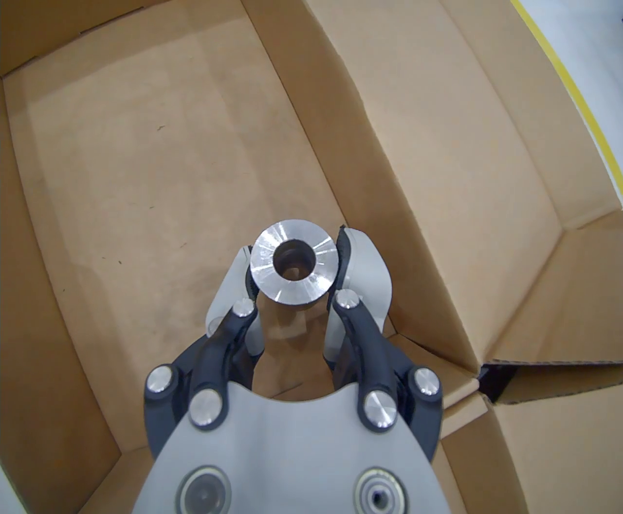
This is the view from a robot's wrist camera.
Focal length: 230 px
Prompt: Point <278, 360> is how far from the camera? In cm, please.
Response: 15.3 cm

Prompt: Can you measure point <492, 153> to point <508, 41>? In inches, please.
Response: 6.2 in

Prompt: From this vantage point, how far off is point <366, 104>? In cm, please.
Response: 10.3 cm

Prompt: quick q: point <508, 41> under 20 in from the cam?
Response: yes

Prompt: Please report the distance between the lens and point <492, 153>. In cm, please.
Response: 15.0 cm

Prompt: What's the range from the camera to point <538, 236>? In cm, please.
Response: 14.9 cm

